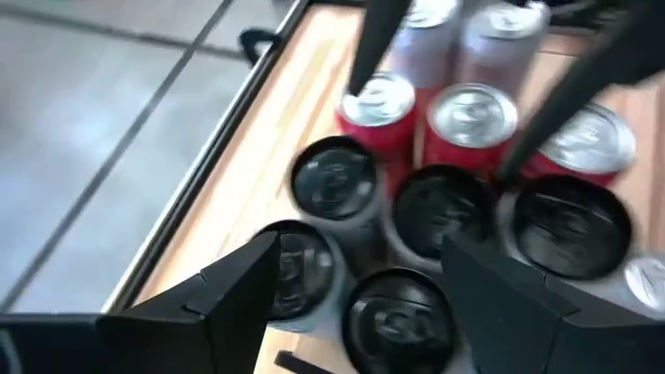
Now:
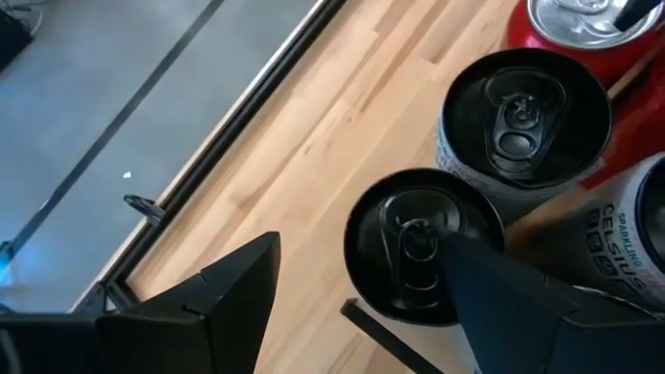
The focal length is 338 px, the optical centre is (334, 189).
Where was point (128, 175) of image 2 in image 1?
hidden
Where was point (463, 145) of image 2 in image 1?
[304, 202]
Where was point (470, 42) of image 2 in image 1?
hidden
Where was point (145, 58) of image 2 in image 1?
[66, 193]
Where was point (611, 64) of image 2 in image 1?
[400, 132]
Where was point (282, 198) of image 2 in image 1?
hidden
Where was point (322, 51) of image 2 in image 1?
[235, 154]
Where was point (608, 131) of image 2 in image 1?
[380, 174]
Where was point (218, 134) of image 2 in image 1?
[151, 246]
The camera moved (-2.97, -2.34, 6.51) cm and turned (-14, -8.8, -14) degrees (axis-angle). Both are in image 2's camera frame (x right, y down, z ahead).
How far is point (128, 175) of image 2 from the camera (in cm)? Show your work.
In image 1: hidden, so can't triangulate
Estimated depth ≈ 166.3 cm
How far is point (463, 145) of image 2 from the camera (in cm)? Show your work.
In image 1: (304, 202)
Lens distortion: small
Corrected for the turn = (304, 202) rotated by (14, 8.8, 14) degrees = (364, 118)
Disparity in x = 364 - 463 = -99 px
Pixels from centre = 364 - 334 = 30 px
Depth = (focal length × move right - pixels from centre × move ahead) / disparity = (338 × (-2.97) - 30 × 6.51) / (-99) = (-1003.86 - 195.3) / (-99) = -1199.16 / (-99) = 12.1 cm
